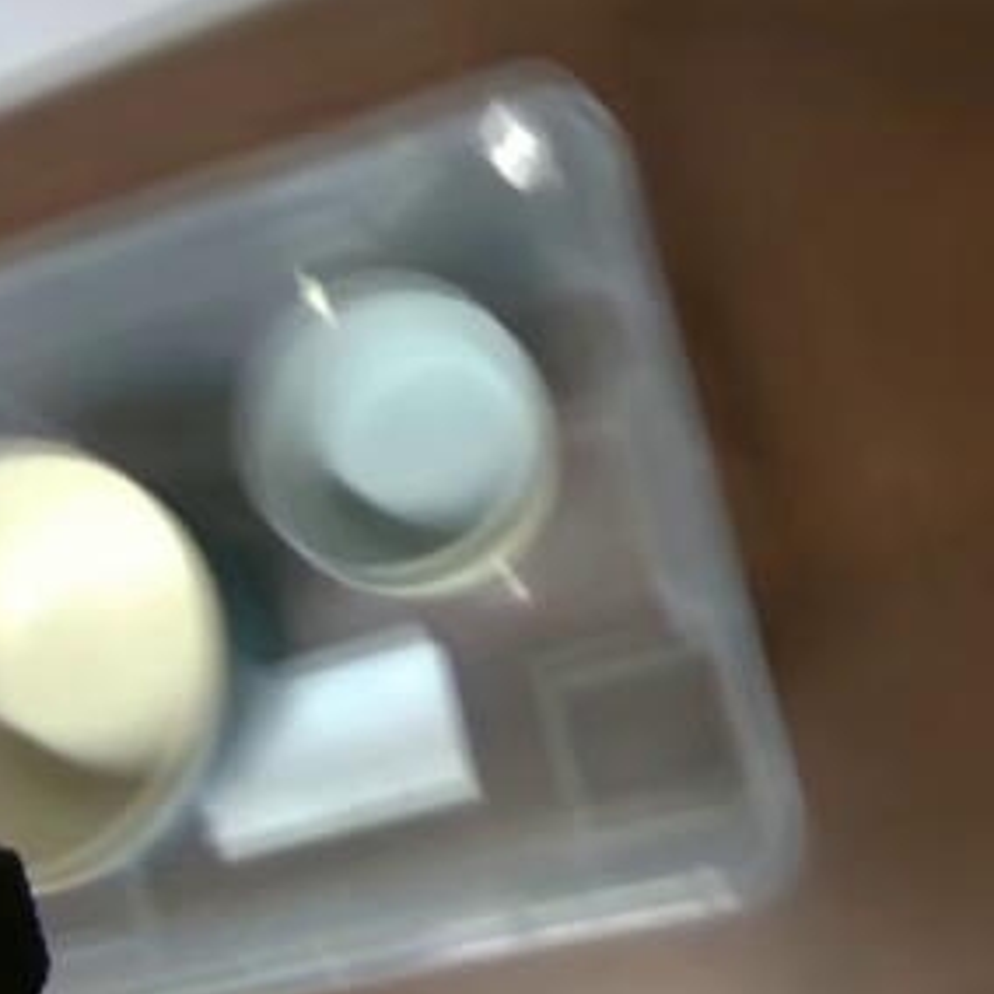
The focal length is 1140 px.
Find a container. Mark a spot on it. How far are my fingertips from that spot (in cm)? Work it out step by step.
Where the fingertips would meet: at (561, 951), depth ≈ 9.5 cm
Container: at (600, 813), depth ≈ 48.0 cm
Ahead = object depth − fingertip depth = 48.0 − 9.5 = 38.5 cm
Right of the fingertips ≈ 1.6 cm
Down from the fingertips ≈ 8.3 cm
Straight-line distance = √(ahead² + right² + down²) = √(38.5² + 1.6² + 8.3²) = 39.4 cm
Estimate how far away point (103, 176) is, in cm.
57.9
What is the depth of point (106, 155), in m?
0.581
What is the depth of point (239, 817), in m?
0.511
